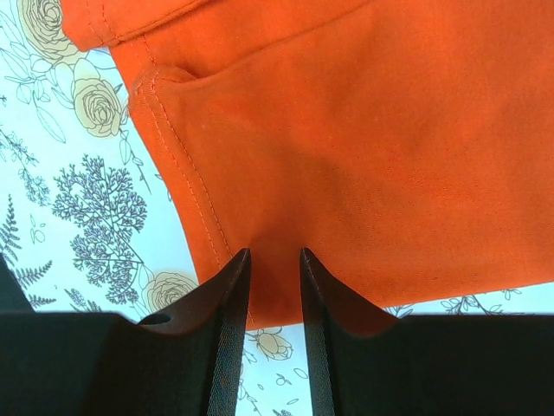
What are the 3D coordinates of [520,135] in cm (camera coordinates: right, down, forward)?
(8.2, -2.6, 11.3)

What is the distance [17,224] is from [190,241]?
115 mm

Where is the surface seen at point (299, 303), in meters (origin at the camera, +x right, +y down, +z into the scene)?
(0.010, 0.043, 0.159)

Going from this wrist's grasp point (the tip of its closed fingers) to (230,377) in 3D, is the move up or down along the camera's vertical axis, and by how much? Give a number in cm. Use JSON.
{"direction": "down", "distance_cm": 2.5}

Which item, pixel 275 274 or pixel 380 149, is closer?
pixel 380 149

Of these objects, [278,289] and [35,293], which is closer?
[278,289]

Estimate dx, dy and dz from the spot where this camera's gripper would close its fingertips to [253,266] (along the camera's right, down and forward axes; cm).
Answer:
(-1.0, 0.6, 0.9)

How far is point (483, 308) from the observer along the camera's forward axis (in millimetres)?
141

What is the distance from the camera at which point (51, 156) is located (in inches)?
6.79

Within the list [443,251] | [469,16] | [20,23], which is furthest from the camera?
[20,23]

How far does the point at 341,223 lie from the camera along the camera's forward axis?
0.14 metres

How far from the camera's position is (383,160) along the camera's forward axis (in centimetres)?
12.8

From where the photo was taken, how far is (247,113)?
0.14 metres

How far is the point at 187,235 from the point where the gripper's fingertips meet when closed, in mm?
43

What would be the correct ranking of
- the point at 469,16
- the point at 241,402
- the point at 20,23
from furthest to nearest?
the point at 241,402 > the point at 20,23 > the point at 469,16

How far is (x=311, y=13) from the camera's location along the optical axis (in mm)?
119

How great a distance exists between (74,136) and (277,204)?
0.11 m

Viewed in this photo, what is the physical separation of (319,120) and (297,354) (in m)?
0.12

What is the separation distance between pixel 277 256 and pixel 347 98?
0.07m

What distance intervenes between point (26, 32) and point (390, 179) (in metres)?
0.17

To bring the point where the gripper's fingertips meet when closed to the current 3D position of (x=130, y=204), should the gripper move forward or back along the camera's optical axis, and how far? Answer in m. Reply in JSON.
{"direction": "forward", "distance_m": 0.021}

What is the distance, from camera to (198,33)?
0.434 feet

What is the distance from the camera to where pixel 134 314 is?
0.641 ft

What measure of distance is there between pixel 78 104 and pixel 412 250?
16.2 centimetres

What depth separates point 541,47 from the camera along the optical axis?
0.10 metres

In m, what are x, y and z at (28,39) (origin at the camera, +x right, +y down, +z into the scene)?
(-0.113, -0.078, 0.153)

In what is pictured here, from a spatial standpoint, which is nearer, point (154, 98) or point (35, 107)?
point (154, 98)
